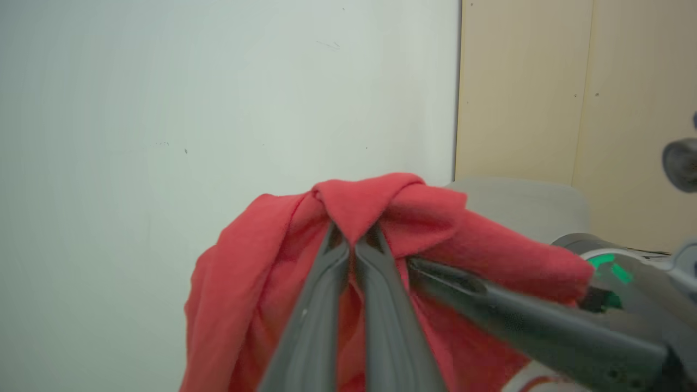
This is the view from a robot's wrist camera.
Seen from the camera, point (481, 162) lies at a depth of 1.2 meters.
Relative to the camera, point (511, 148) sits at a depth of 1.2 meters.
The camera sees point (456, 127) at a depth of 1.3 meters.
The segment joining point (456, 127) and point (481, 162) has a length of 0.2 meters.
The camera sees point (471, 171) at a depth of 1.3 meters.
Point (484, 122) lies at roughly 1.2 meters from the camera.
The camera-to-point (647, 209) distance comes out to 1.0 meters.
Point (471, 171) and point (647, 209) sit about 0.7 meters from each other.
